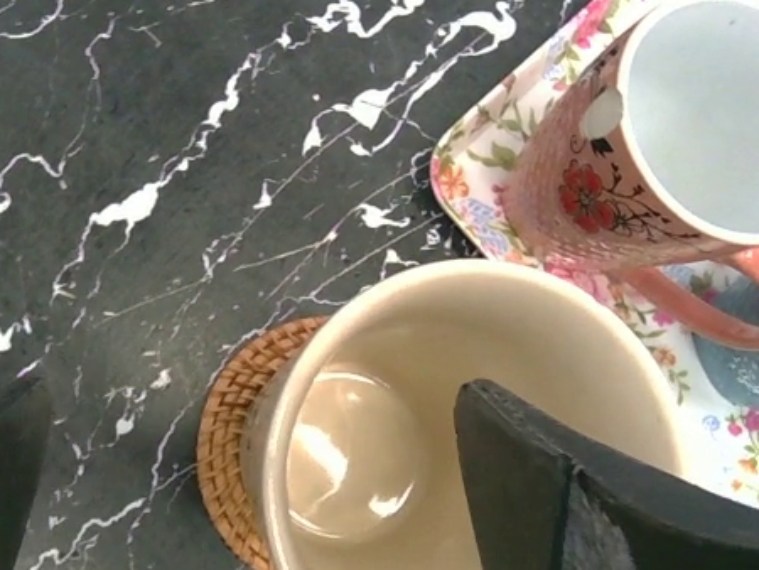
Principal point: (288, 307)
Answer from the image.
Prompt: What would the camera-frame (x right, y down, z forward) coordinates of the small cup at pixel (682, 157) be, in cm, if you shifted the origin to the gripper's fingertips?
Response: (15.2, -7.3, 11.7)

